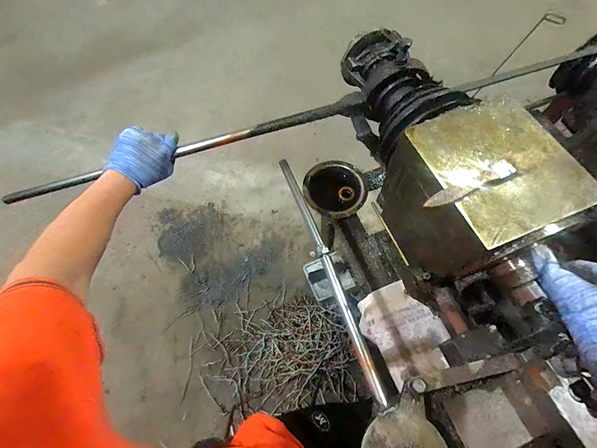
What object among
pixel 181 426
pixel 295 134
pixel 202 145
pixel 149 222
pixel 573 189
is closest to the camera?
pixel 573 189

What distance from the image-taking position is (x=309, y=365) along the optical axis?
113.9cm

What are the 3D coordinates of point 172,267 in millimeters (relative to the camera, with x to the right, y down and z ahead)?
(-589, 201, 1375)

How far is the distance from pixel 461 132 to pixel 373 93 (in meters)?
0.17

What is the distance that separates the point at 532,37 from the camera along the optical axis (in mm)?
1144

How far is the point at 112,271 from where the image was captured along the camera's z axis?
1338 millimetres

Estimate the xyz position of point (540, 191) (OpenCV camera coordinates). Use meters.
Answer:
(0.265, -0.036, 0.314)

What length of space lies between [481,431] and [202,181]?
4.838 feet

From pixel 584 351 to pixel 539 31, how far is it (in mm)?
1413

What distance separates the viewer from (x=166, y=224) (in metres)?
1.45

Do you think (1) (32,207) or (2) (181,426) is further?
(2) (181,426)

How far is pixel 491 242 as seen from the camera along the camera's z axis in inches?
11.63

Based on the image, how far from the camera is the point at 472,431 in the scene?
1.128 ft

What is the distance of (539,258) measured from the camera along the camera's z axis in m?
0.29

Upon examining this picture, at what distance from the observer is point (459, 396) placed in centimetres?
36.5

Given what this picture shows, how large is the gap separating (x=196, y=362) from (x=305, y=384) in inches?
18.02

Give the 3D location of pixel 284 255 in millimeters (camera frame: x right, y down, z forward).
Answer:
(-64, 149, 1383)

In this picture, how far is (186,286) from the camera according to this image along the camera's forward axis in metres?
1.33

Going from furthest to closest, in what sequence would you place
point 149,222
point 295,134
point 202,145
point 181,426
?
point 295,134, point 149,222, point 181,426, point 202,145

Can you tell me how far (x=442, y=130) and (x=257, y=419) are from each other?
540 millimetres

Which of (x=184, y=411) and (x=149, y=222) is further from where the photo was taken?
(x=149, y=222)

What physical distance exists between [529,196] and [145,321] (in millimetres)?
1405
